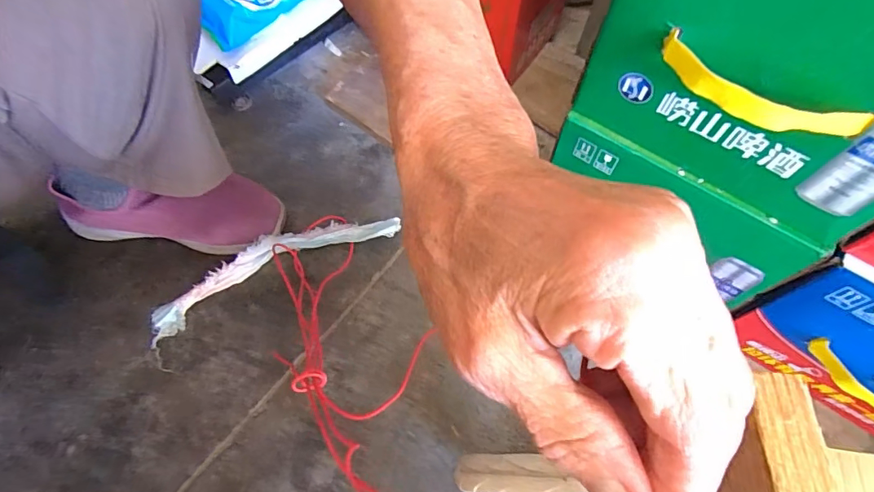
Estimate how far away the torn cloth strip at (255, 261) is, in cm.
49.8
